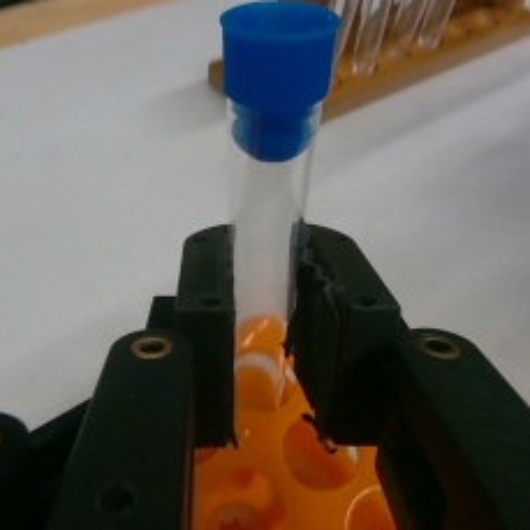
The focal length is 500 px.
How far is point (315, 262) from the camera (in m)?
0.085
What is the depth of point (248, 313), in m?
0.091
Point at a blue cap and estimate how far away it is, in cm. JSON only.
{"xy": [281, 33], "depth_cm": 6.0}
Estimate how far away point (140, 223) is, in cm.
23.0
